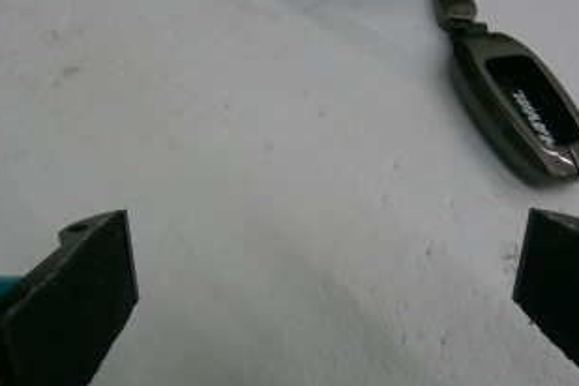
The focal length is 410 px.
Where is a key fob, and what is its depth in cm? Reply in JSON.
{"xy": [516, 100], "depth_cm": 18.6}
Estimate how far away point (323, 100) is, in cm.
19.6
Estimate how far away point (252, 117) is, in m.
0.189
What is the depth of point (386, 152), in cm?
18.0
